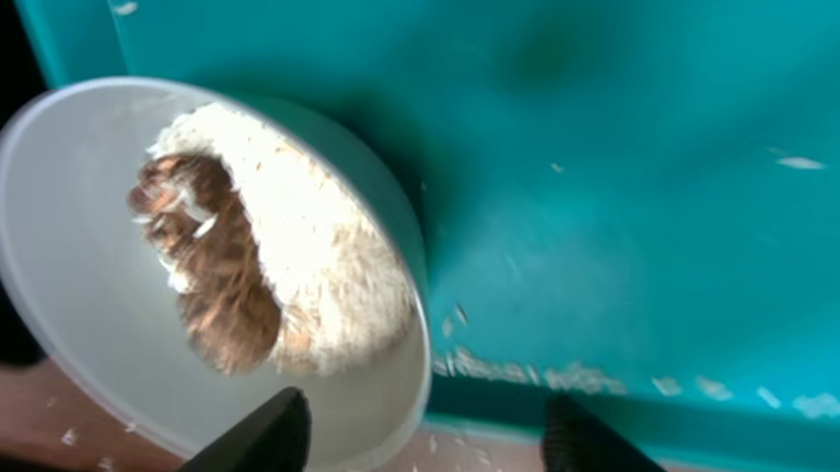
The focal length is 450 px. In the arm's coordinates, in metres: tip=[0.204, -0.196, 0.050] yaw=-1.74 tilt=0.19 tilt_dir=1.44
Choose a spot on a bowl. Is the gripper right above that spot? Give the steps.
Bowl: pixel (81, 270)
Where the gripper would land: (436, 362)
Error right in the image ~ -0.110 m
Error up in the image ~ 0.007 m
Image right, in the arm's axes = (cos(yaw), sin(yaw)) = (cos(-1.74), sin(-1.74)) = (-0.168, -0.986)
Image up, in the arm's axes = (-sin(yaw), cos(yaw)) = (0.986, -0.168)
Move = error right * image right + error up * image up = -0.110 * (-0.168, -0.986) + 0.007 * (0.986, -0.168) = (0.025, 0.107) m
Goal = tip + move = (0.204, -0.196) + (0.025, 0.107) = (0.229, -0.089) m
Length of the move = sqrt(0.025**2 + 0.107**2) = 0.110 m
Lined up (within 0.02 m)? 0.110 >= 0.02, so no
